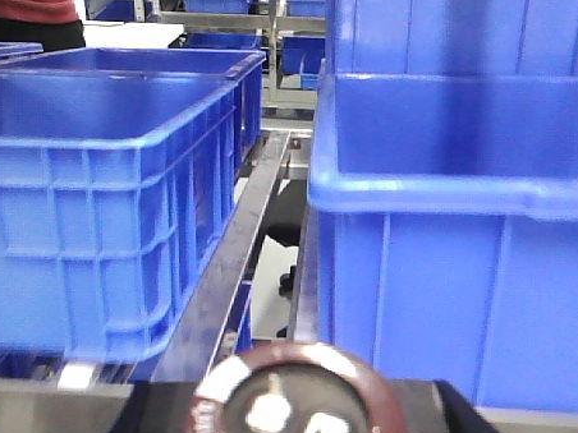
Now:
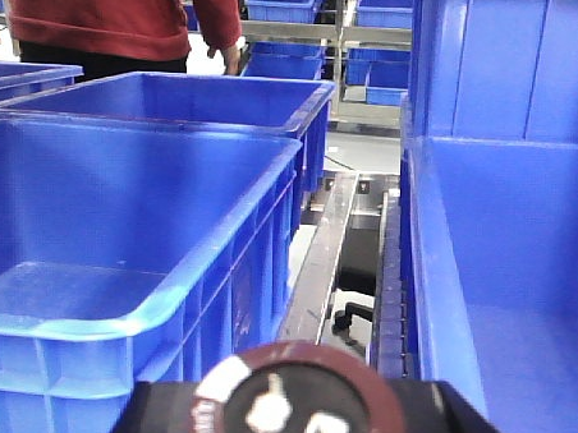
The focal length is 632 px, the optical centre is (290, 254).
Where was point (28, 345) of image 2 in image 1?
[76, 158]
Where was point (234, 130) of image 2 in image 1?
[184, 76]
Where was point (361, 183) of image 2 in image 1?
[293, 139]
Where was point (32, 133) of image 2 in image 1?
[19, 83]
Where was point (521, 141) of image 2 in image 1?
[402, 74]
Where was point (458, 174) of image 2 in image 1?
[359, 103]
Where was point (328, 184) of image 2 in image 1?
[264, 142]
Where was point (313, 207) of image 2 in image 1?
[252, 162]
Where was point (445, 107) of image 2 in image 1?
[346, 52]
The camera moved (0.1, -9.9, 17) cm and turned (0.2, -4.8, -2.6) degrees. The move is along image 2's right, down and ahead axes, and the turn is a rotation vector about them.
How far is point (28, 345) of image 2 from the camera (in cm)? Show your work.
Match in image 1: (76, 158)
Lens distortion: small
With the camera's turn undone = (76, 158) rotated by (-0.2, 4.8, 2.6) degrees = (138, 154)
Disparity in y = 154 - 345 = -191 px
Pixels from centre = 154 - 254 = -100 px
Depth = (focal length * move down - pixels from centre * move ahead) / disparity = (632 * (-9.9) - (-100) * 17) / (-191) = (-6256.8 - (-1700)) / (-191) = -4556.8 / (-191) = 23.9 cm
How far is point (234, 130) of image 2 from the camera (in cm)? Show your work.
Match in image 1: (184, 76)
Lens distortion: small
With the camera's turn undone = (184, 76) rotated by (-0.2, 4.8, 2.6) degrees = (246, 77)
Disparity in y = 77 - 130 = -53 px
Pixels from centre = 77 - 254 = -177 px
Depth = (focal length * move down - pixels from centre * move ahead) / disparity = (632 * (-9.9) - (-177) * 17) / (-53) = (-6256.8 - (-3009)) / (-53) = -3247.8 / (-53) = 61.3 cm
